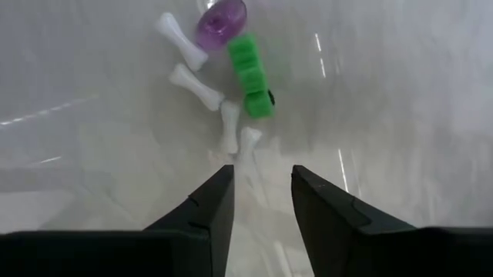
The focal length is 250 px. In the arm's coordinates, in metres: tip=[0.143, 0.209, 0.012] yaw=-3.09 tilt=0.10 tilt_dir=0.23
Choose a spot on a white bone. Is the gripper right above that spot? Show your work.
White bone: at (229, 126)
Where the gripper would land: (269, 162)
Gap right in the image ≈ -0.019 m
Gap up in the image ≈ 0.018 m
Image right, in the arm's axes = (cos(yaw), sin(yaw)) = (cos(-3.09), sin(-3.09)) = (-0.999, -0.052)
Image up, in the arm's axes = (-sin(yaw), cos(yaw)) = (0.052, -0.999)
Move = gap right · image right + gap up · image up = -0.019 · (-0.999, -0.052) + 0.018 · (0.052, -0.999) = (0.020, -0.017) m
New position = tip + move = (0.143, 0.209) + (0.020, -0.017) = (0.163, 0.192) m
Distance to move = √(0.020² + (-0.017)²) = 0.026 m
Lined up (within 0.02 m)? 0.026 ≥ 0.02, so no
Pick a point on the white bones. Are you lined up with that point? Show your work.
White bones: at (196, 85)
Where the gripper would land: (269, 162)
Gap right in the image ≈ -0.033 m
Gap up in the image ≈ 0.038 m
Image right, in the arm's axes = (cos(yaw), sin(yaw)) = (cos(-3.09), sin(-3.09)) = (-0.999, -0.052)
Image up, in the arm's axes = (-sin(yaw), cos(yaw)) = (0.052, -0.999)
Move = gap right · image right + gap up · image up = -0.033 · (-0.999, -0.052) + 0.038 · (0.052, -0.999) = (0.035, -0.036) m
New position = tip + move = (0.143, 0.209) + (0.035, -0.036) = (0.178, 0.173) m
Distance to move = √(0.035² + (-0.036)²) = 0.050 m
Lined up (within 0.02 m)? 0.050 ≥ 0.02, so no
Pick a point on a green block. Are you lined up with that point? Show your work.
Green block: at (253, 75)
Where the gripper would land: (269, 162)
Gap right in the image ≈ -0.008 m
Gap up in the image ≈ 0.043 m
Image right, in the arm's axes = (cos(yaw), sin(yaw)) = (cos(-3.09), sin(-3.09)) = (-0.999, -0.052)
Image up, in the arm's axes = (-sin(yaw), cos(yaw)) = (0.052, -0.999)
Move = gap right · image right + gap up · image up = -0.008 · (-0.999, -0.052) + 0.043 · (0.052, -0.999) = (0.010, -0.043) m
New position = tip + move = (0.143, 0.209) + (0.010, -0.043) = (0.153, 0.166) m
Distance to move = √(0.010² + (-0.043)²) = 0.044 m
Lined up (within 0.02 m)? 0.044 ≥ 0.02, so no
